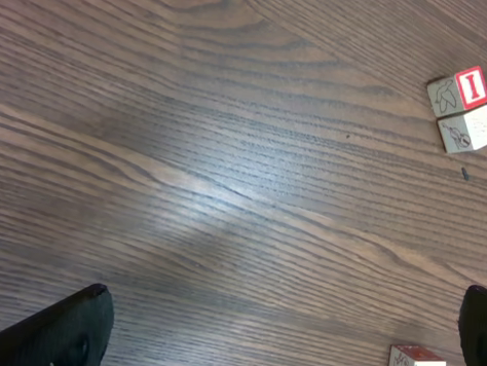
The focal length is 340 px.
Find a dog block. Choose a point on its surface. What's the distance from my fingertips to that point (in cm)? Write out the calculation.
Where the fingertips would meet: at (277, 304), depth ~ 9.5 cm
Dog block: at (458, 94), depth ~ 26.4 cm
Forward = object depth - fingertip depth = 26.4 - 9.5 = 16.9 cm
Right of the fingertips ~ 14.3 cm
Down from the fingertips ~ -10.7 cm
Total distance = sqrt(forward**2 + right**2 + down**2) = sqrt(16.9**2 + 14.3**2 + (-10.7)**2) = 24.6 cm
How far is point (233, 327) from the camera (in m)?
0.228
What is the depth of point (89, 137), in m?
0.199
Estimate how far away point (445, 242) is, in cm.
29.5
